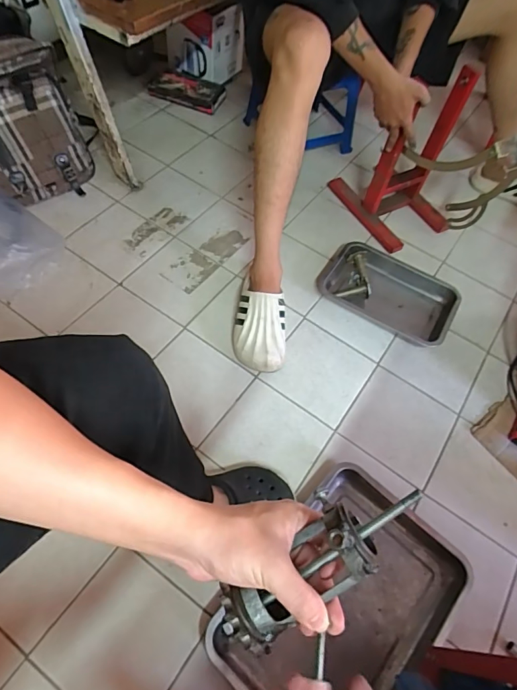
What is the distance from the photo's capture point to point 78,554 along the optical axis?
2.382 feet

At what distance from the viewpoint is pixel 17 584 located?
69.4 centimetres

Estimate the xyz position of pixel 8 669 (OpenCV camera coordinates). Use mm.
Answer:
(-368, 478, 639)

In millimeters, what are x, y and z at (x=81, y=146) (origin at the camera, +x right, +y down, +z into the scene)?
(-443, -495, 1084)

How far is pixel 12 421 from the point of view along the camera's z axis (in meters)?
0.274

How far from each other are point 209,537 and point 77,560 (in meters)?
0.553

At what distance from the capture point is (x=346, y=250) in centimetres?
104.9

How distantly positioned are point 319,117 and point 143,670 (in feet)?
4.672

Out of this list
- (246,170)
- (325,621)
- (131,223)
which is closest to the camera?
(325,621)

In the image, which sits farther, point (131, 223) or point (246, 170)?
point (246, 170)

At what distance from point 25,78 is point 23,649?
1.079 meters

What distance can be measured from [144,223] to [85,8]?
0.434 m

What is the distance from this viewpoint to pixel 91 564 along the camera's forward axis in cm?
72.0

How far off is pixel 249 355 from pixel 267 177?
0.345 m

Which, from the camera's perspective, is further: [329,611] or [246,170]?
[246,170]

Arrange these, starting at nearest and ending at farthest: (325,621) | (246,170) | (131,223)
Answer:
(325,621), (131,223), (246,170)

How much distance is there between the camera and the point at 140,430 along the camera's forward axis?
375 mm

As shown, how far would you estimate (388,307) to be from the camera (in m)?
1.022

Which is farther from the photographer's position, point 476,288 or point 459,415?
point 476,288

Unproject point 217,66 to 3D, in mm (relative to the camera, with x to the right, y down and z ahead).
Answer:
(-123, -827, 1287)

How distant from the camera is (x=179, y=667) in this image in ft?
2.173

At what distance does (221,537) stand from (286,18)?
0.811 metres

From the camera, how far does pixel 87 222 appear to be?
108.9 centimetres
